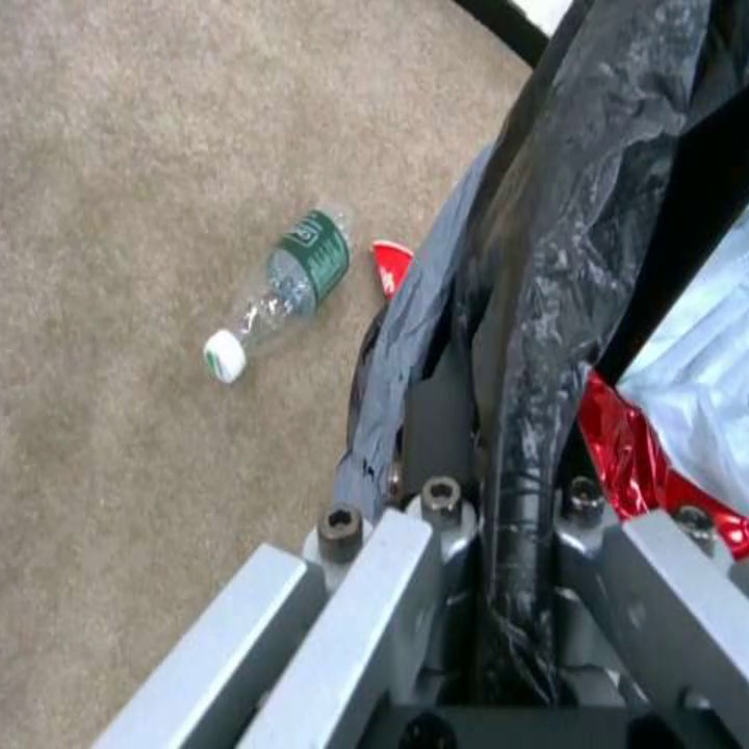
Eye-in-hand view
How wide must the gripper open to fit around the bottle at (306, 263)? Report lengths in inches.
2.6 inches.
